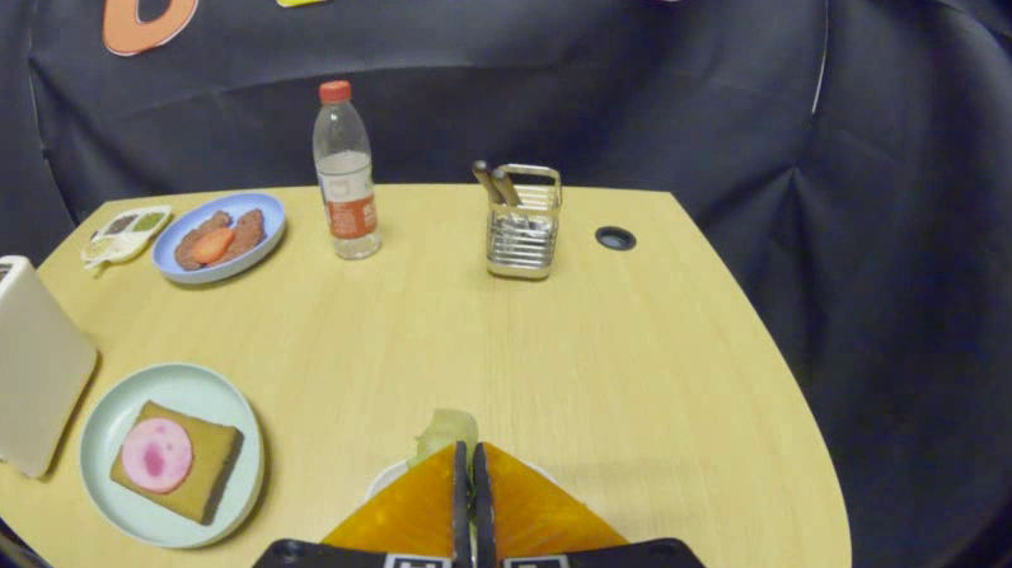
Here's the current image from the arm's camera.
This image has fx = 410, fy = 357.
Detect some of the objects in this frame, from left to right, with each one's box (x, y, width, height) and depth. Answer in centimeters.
blue plate: [151, 193, 135, 92], 53.8 cm
brown meat piece: [214, 208, 50, 56], 50.7 cm
plastic bottle: [313, 80, 67, 179], 39.4 cm
metal wire basket: [486, 164, 75, 116], 45.3 cm

